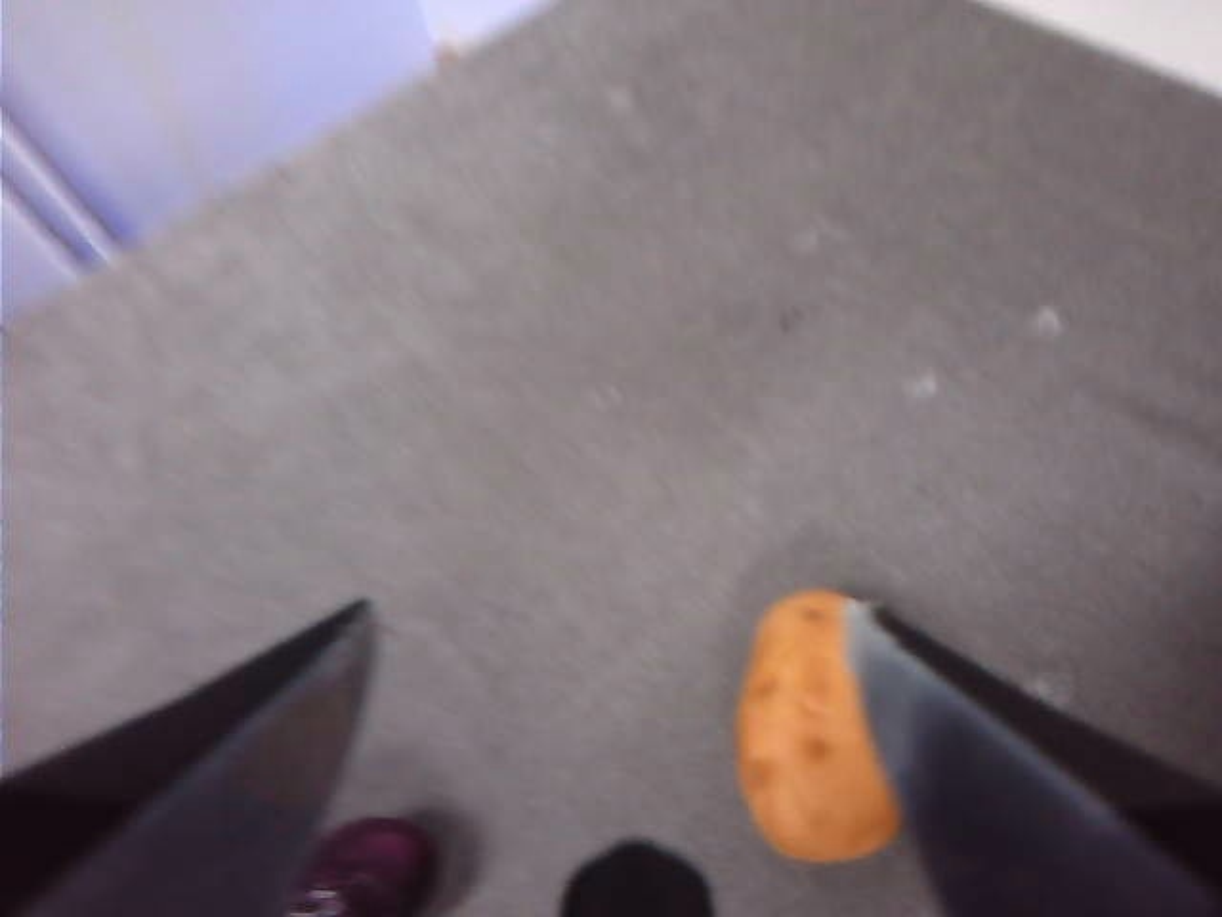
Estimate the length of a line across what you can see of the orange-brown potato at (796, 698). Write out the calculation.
Physical span ≈ 8.6 cm
Edge pixels: (775, 601), (833, 861)
Span in pixels = √((833 − 775)² + (861 − 601)²) = 266 px
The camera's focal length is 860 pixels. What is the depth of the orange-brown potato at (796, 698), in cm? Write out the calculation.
Distance from the camera = focal length × physical span ÷ span in pixels = 860 × 8.6 ÷ 266 = 27.8 cm
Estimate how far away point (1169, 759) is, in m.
0.309
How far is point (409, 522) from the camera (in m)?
0.408
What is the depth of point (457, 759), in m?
0.345
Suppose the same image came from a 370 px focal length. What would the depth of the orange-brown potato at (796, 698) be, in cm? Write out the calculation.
Distance from the camera = focal length × physical span ÷ span in pixels = 370 × 8.6 ÷ 266 = 12.0 cm
